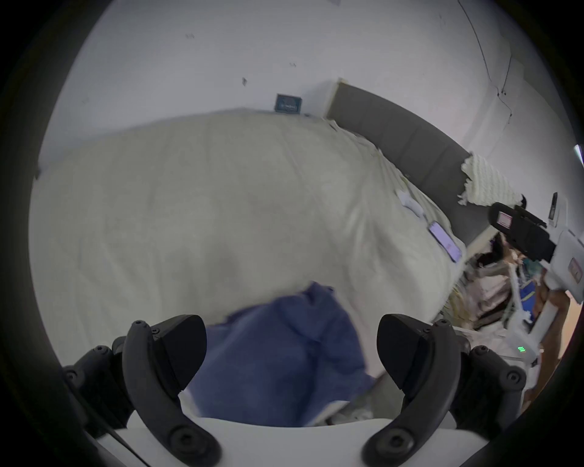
Ranking point x=167, y=105 and point x=233, y=250 by distance from the camera, which comes out farther?
Answer: Point x=167, y=105.
Ranking point x=433, y=246 and point x=262, y=133 by distance from the camera, which comes out farther?
Answer: Point x=262, y=133.
Ranking point x=437, y=173 and point x=391, y=113 by distance from the camera, which comes out farther?
Answer: Point x=391, y=113.
Give the 3D distance separating point x=433, y=246 and point x=167, y=105. I need it in centimeters.
Answer: 136.8 cm.
